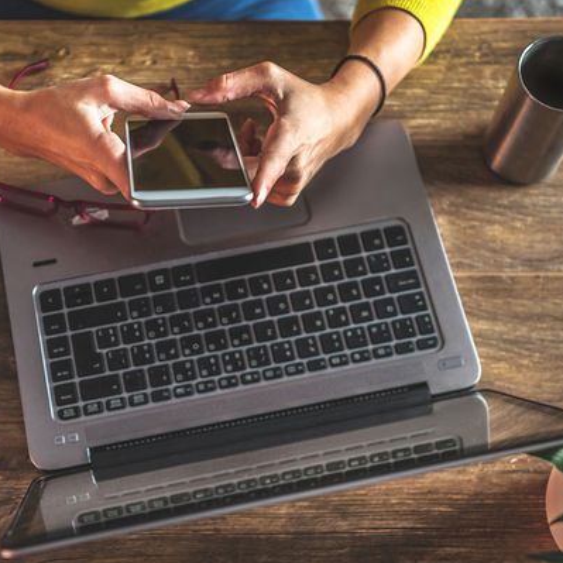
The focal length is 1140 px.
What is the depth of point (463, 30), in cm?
103.8
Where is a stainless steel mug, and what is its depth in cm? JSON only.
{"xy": [552, 109], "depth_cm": 87.6}
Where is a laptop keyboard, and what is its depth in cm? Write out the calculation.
Pixel: (234, 321)
Opposite edges: (45, 354), (424, 287)
Apparent span = sqrt((424 - 45)^2 + (354 - 287)^2) = 385 px
True span ≈ 30.4 cm
Distance = focal length * true span / apparent span = 1140 * 30.4 / 385 = 90.0 cm
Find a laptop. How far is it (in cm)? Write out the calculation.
Pixel: (227, 329)
Opposite edges: (20, 388), (448, 261)
Apparent span = sqrt((448 - 20)^2 + (388 - 261)^2) = 446 px
True span ≈ 35.3 cm
Distance = focal length * true span / apparent span = 1140 * 35.3 / 446 = 90.2 cm
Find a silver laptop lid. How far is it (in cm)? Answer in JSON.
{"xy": [287, 467], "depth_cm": 82.3}
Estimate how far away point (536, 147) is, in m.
0.923
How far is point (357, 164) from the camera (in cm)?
96.3
